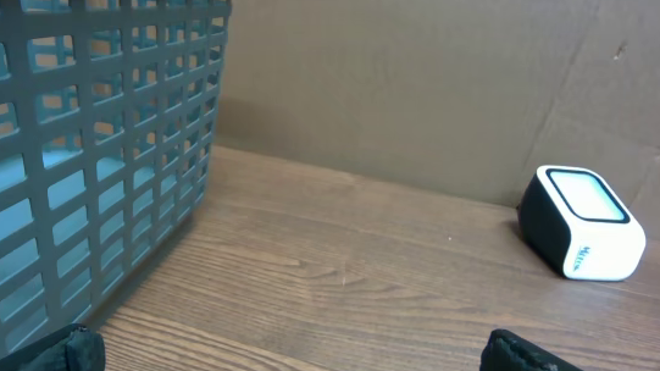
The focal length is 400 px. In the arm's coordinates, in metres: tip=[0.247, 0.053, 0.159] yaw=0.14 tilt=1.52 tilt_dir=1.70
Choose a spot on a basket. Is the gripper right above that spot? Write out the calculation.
Basket: pixel (44, 170)
Spot straight below the gripper: below the image
Gap right in the image ≈ -0.115 m
Gap up in the image ≈ 0.106 m
Image right, in the arm's axes = (cos(yaw), sin(yaw)) = (cos(0.14), sin(0.14)) = (0.990, 0.140)
Image up, in the arm's axes = (-sin(yaw), cos(yaw)) = (-0.140, 0.990)
Move = gap right * image right + gap up * image up = -0.115 * (0.990, 0.140) + 0.106 * (-0.140, 0.990) = (-0.129, 0.089) m
Target = tip + move = (0.247, 0.053) + (-0.129, 0.089) = (0.118, 0.142) m
Distance to move = sqrt((-0.129)^2 + 0.089^2) = 0.157 m
Lined up (within 0.02 m)? 0.157 >= 0.02, so no
